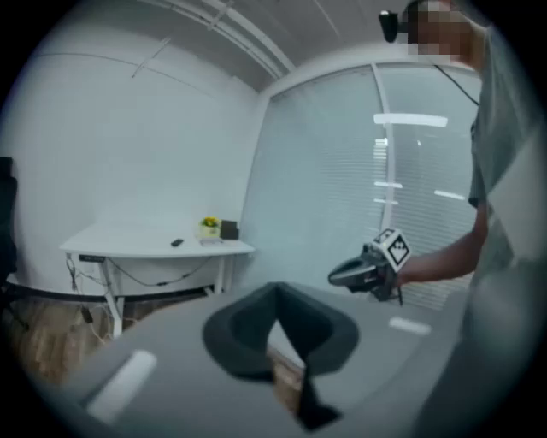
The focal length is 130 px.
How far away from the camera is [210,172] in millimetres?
1172

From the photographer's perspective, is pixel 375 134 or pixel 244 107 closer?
pixel 375 134

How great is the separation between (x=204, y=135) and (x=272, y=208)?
100.0 cm

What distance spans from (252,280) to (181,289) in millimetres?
797

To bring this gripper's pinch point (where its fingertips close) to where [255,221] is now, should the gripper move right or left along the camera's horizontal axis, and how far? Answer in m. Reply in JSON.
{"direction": "left", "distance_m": 0.172}

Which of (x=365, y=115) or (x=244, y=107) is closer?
(x=365, y=115)

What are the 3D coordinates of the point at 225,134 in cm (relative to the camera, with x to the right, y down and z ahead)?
(-53.7, -92.0, 118.6)

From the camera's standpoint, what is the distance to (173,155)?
88.7 centimetres

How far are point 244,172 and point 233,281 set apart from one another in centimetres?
112.3

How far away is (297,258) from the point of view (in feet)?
2.654

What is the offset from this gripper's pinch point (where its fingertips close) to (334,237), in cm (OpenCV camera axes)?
(32.3, 4.3, 56.8)

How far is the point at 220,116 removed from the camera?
109.2 centimetres

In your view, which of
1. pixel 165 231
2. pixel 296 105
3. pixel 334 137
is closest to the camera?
pixel 334 137

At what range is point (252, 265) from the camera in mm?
1061

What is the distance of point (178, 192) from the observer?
982 millimetres

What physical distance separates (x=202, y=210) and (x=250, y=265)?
72.2 centimetres

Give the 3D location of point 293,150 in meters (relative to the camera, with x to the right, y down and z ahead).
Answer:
(0.139, -0.527, 0.906)

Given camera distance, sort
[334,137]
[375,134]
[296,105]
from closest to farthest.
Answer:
[375,134], [334,137], [296,105]

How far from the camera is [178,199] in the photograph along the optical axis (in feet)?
3.256

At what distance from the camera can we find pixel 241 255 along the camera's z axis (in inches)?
45.64

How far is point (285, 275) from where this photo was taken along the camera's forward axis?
851mm

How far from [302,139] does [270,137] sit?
38.0cm

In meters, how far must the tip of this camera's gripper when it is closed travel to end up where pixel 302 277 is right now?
0.748

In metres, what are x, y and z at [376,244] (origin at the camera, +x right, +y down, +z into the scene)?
(0.228, 0.054, 0.244)

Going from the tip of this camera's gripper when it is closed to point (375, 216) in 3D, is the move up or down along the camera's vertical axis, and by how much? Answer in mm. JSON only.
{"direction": "up", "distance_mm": 70}

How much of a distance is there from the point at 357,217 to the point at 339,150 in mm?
431
